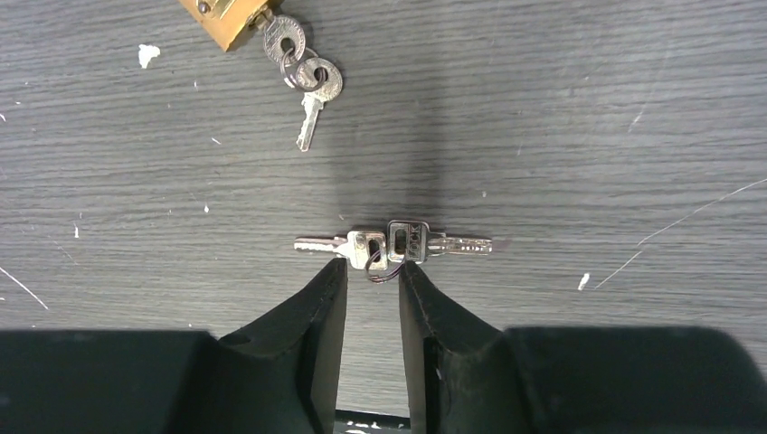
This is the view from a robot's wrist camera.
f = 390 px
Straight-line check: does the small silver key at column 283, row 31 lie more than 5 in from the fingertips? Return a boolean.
false
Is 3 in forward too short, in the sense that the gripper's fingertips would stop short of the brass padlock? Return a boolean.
false
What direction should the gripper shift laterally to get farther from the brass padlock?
right
